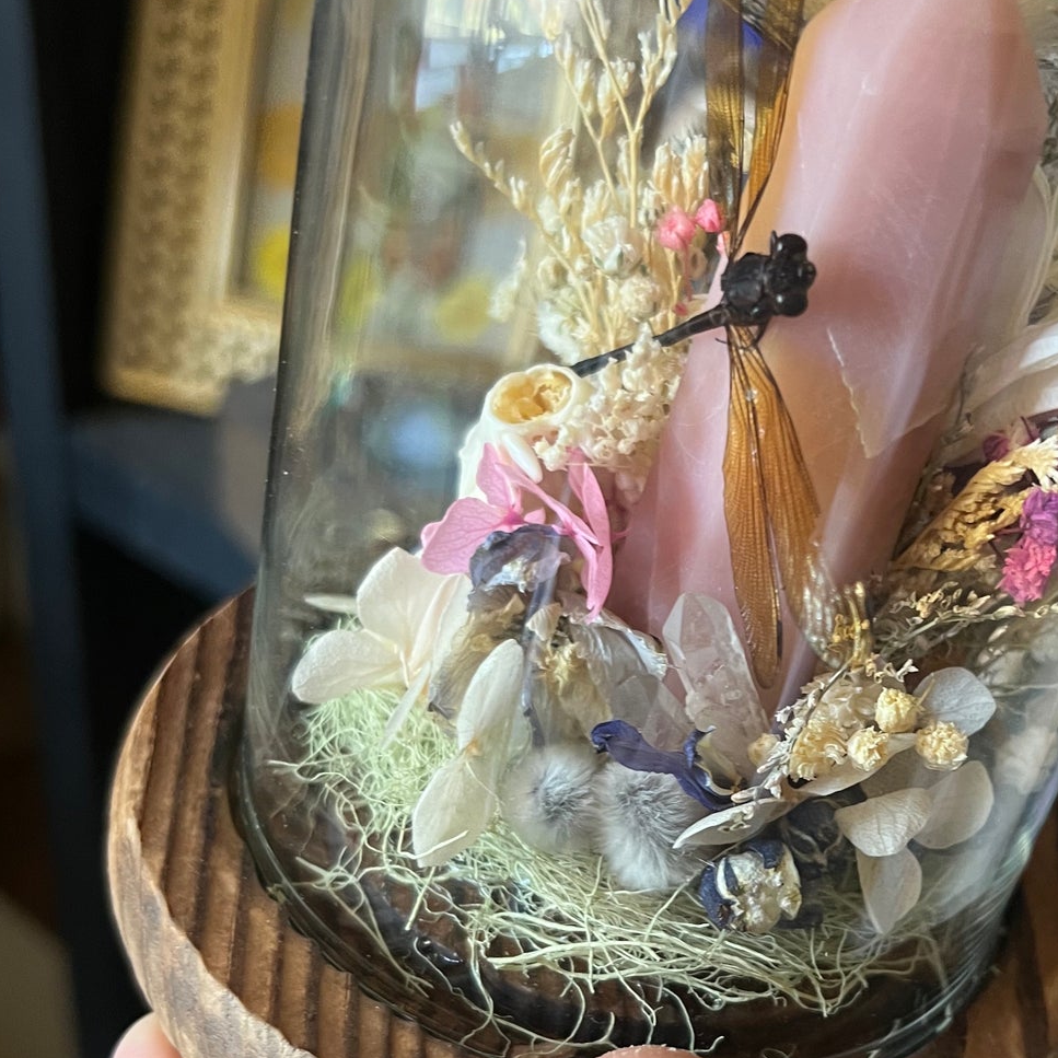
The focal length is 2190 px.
### What's the distance from my viewpoint to the dried flower arrangement, in m? Tell me briefly.
0.225 m or so.

### Give the depth of the quartz crystal point at (879, 255) relative to the camera. Use m. Tell me briefly.
I'd estimate 0.210 m.

### Work out how far the dried flower arrangement at (927, 650) is from the dragonfly wing at (747, 506). Use m. Tell me briefly.
Around 0.025 m.

### how far apart the pale green lichen at (567, 892) and the quartz crystal point at (879, 255)
Use m. Tell me briefly.
Estimated: 0.075 m.

### Tell me the distance between the camera and the spot at (615, 3). Use m. Tell me briefly.
The spot at (615, 3) sits about 0.226 m away.

### Estimate the distance between the camera and the pale green lichen. Use m. Tell me briefly.
About 0.234 m.

### what is distance of the dragonfly wing at (747, 506) to the camera
Use m. Tell me briefly.
It's roughly 0.217 m from the lens.

### I'm trying to tell which is farther from the camera, the spot at (358, 44) or the spot at (672, 328). Tell me briefly.
Probably the spot at (358, 44).

